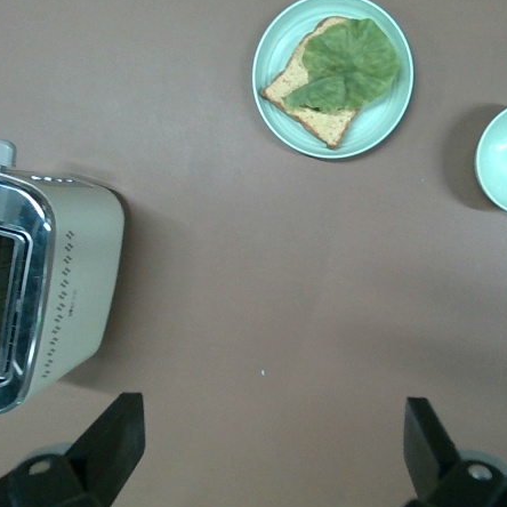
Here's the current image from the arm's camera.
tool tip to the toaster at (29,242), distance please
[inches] Around 14.8 in, I'd say.
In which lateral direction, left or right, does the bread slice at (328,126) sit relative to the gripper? Right for the bread slice at (328,126).
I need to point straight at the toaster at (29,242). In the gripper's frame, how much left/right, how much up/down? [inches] You'd move 10.1 in left and 2.0 in up.
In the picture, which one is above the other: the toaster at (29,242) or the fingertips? The toaster at (29,242) appears above the fingertips in the picture.
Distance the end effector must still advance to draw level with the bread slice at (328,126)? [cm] Still 40.4 cm.
